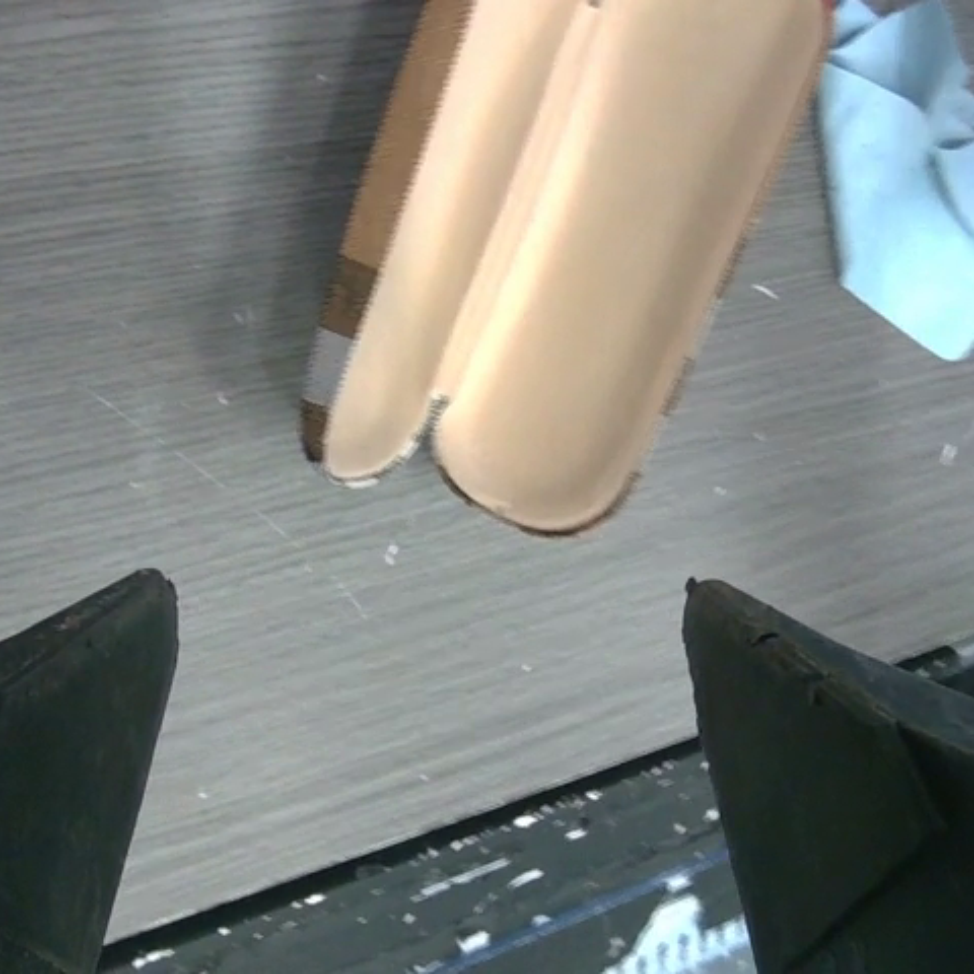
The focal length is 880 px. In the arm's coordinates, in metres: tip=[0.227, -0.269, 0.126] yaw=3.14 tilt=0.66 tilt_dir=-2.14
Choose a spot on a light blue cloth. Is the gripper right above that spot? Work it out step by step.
Light blue cloth: pixel (940, 207)
Where the gripper would land: (281, 436)
Offset right in the picture ≈ 0.230 m
Offset up in the picture ≈ 0.060 m
Picture right, in the arm's axes = (cos(yaw), sin(yaw)) = (cos(3.14), sin(3.14)) = (-1.000, 0.002)
Picture up, in the arm's axes = (-sin(yaw), cos(yaw)) = (-0.002, -1.000)
Move = offset right · picture right + offset up · picture up = 0.230 · (-1.000, 0.002) + 0.060 · (-0.002, -1.000) = (-0.230, -0.060) m
Goal = tip + move = (0.227, -0.269) + (-0.230, -0.060) = (-0.003, -0.329) m
Distance to move = √((-0.230)² + (-0.060)²) = 0.238 m
Lined up (within 0.02 m)? 0.238 ≥ 0.02, so no
